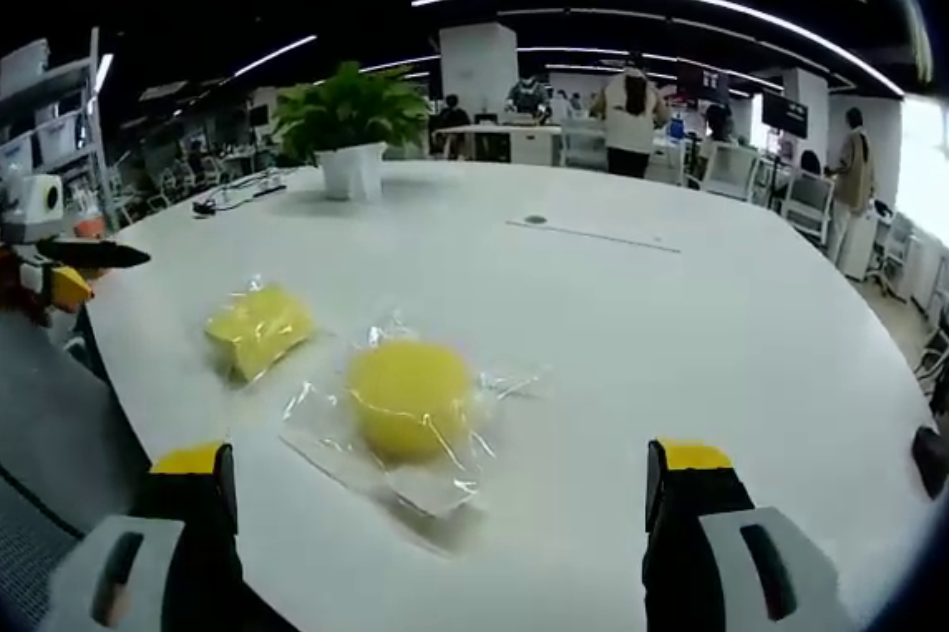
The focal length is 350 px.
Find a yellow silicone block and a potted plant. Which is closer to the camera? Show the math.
Yellow silicone block: at (410, 387), depth: about 20.4 cm
Potted plant: at (340, 121), depth: about 67.7 cm
Compare the depths: 20.4 < 67.7
Answer: yellow silicone block
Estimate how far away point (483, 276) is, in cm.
41.1
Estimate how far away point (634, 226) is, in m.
0.54
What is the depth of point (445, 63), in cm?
483.3
